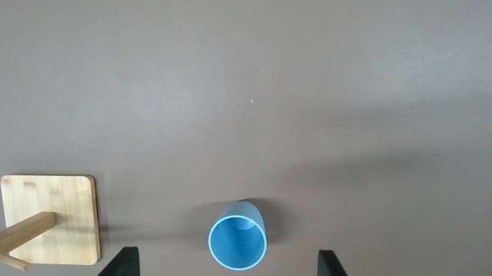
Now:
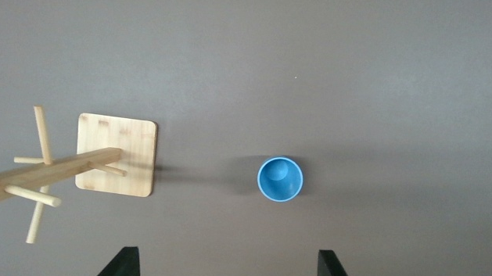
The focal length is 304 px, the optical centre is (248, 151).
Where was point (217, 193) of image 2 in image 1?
[177, 251]
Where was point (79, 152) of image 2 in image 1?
[8, 222]
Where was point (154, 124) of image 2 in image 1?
[89, 179]
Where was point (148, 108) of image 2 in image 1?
[79, 160]
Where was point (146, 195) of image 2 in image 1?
[93, 262]
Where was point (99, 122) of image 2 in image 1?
[25, 184]
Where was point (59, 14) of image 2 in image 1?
out of view
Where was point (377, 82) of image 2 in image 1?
[357, 93]
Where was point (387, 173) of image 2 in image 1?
[384, 204]
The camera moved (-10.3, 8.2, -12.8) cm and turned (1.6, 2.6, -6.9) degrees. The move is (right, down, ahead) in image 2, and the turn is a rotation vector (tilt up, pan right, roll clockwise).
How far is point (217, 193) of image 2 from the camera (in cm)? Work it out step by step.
In image 1: (177, 251)
Lens distortion: small
With the camera's turn undone = (177, 251) rotated by (-1.6, -2.6, 6.9) degrees = (149, 251)
Shift in x = 149 - 217 = -68 px
Pixels from centre = 149 - 248 = -99 px
Depth = (focal length * move right - pixels from centre * move ahead) / shift = (304 * (-10.3) - (-99) * (-12.8)) / (-68) = (-3131.2 - 1267.2) / (-68) = -4398.4 / (-68) = 64.7 cm
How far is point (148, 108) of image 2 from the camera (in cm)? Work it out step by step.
In image 1: (79, 160)
Lens distortion: small
With the camera's turn undone = (79, 160) rotated by (-1.6, -2.6, 6.9) degrees = (60, 147)
Shift in x = 60 - 148 = -88 px
Pixels from centre = 60 - 248 = -188 px
Depth = (focal length * move right - pixels from centre * move ahead) / shift = (304 * (-10.3) - (-188) * (-12.8)) / (-88) = (-3131.2 - 2406.4) / (-88) = -5537.6 / (-88) = 62.9 cm
